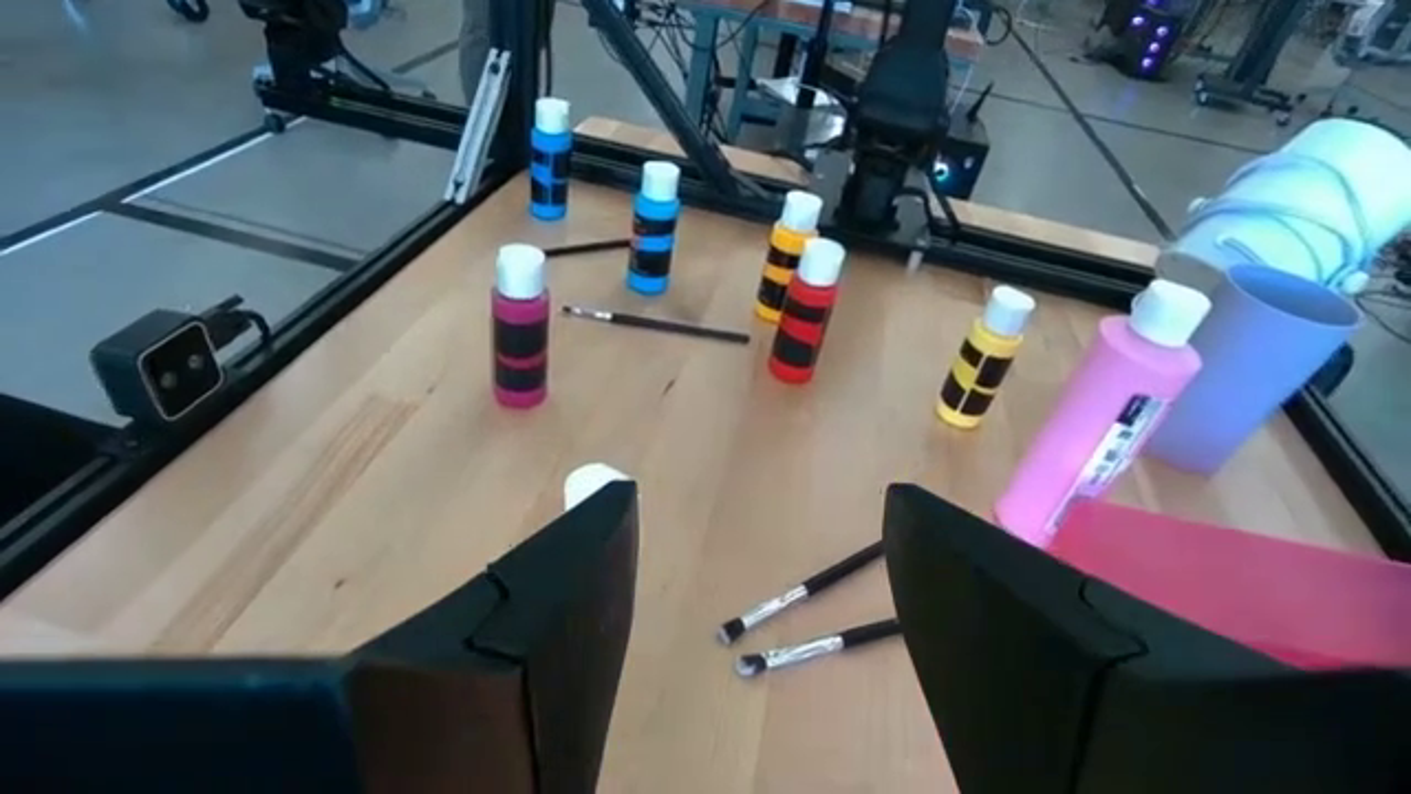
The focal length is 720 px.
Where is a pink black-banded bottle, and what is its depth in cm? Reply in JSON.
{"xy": [521, 294], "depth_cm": 40.1}
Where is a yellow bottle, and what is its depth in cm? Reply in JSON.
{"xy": [993, 342], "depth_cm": 45.7}
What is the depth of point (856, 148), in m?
0.665
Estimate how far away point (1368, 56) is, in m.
4.484
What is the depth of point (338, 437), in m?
0.407
